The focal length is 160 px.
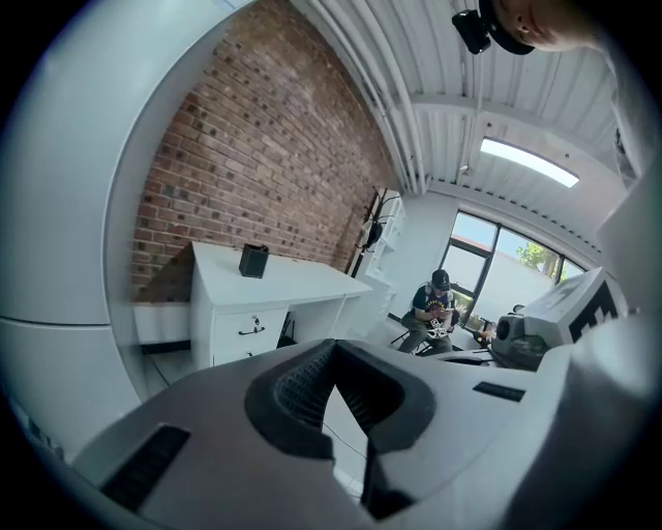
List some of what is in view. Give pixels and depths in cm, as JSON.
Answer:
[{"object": "drawers", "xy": [248, 325], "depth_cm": 53.5}]

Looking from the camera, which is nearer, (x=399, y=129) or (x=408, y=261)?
(x=399, y=129)

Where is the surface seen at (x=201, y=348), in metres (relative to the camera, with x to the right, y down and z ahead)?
(-0.599, 0.384, 0.527)

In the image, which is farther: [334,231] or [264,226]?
[334,231]

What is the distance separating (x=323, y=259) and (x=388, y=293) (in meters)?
0.961

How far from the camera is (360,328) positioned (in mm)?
1999

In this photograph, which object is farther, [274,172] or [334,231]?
[334,231]

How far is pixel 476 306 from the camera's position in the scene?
93.66 inches

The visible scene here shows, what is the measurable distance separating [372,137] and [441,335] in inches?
91.24

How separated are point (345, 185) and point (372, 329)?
1.924m

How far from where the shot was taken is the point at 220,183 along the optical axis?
27.23 inches

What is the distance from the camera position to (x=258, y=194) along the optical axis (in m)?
0.890

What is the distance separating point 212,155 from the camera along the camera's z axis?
0.591 meters

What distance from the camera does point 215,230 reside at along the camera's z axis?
0.769 meters

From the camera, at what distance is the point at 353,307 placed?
1.308m

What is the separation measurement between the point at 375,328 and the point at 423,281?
1.313 m

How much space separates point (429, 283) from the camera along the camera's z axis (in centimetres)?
157.6

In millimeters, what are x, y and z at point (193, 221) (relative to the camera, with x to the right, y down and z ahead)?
(-744, -225, 653)
